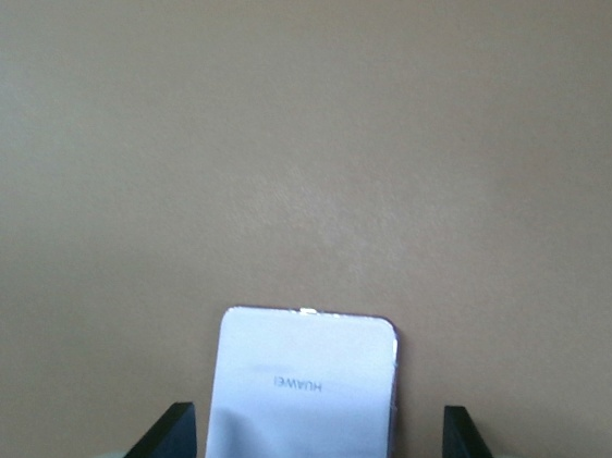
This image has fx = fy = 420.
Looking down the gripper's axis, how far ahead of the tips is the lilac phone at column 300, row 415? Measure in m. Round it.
around 0.01 metres
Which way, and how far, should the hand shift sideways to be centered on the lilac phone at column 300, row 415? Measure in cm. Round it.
1 centimetre to the left
